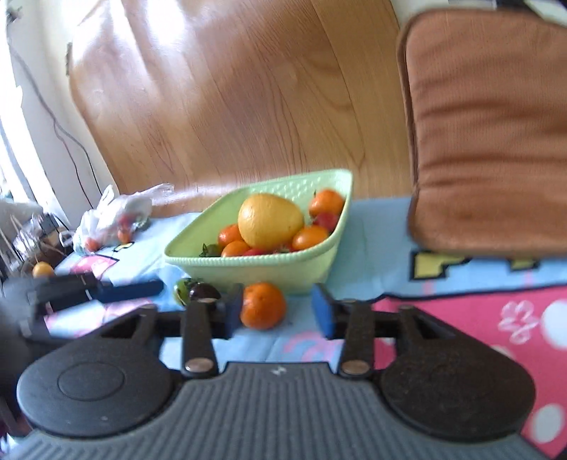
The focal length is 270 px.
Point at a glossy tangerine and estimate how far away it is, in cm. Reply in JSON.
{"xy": [263, 310], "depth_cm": 18.1}
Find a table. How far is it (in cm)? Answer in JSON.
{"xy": [376, 241], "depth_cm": 24.8}
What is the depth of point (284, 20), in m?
0.254
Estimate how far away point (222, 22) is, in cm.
28.1
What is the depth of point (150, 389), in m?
0.043
